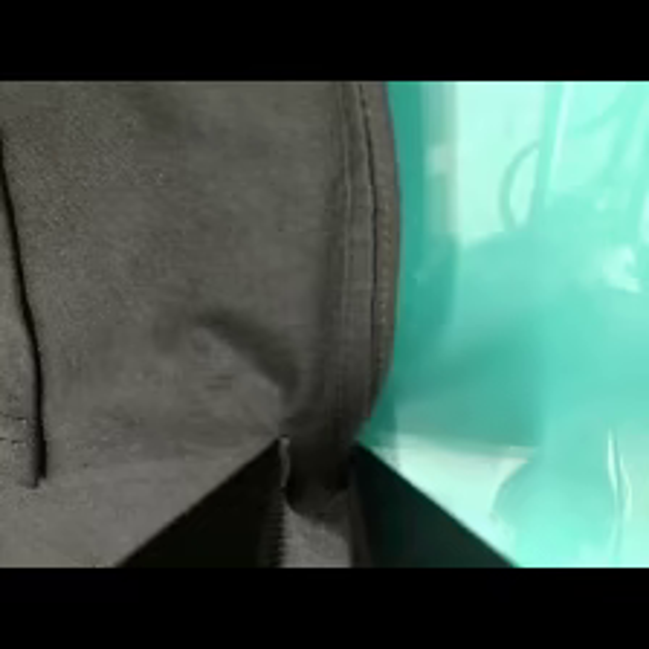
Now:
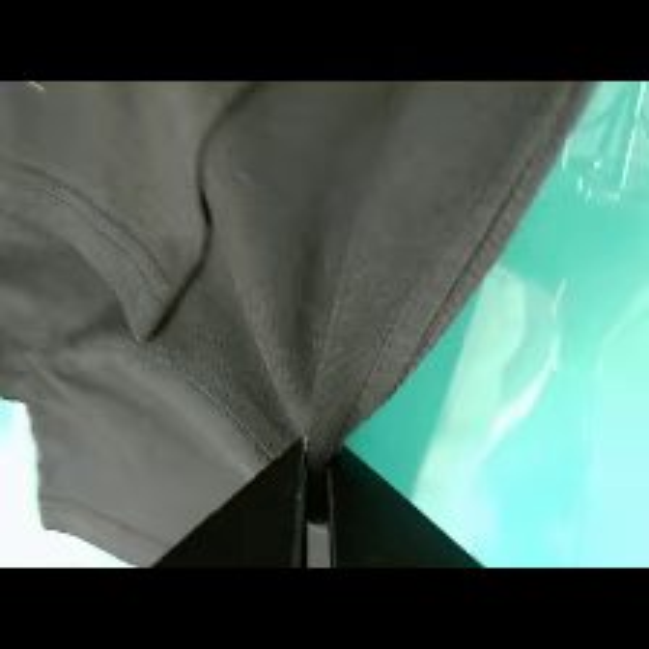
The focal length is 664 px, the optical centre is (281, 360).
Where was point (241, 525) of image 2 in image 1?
on the gripper
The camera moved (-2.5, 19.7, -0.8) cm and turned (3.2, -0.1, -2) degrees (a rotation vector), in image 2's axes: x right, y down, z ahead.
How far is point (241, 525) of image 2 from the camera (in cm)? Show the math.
Same point in image 1: it moves with the camera, so can't triangulate
Depth ~ 11.6 cm
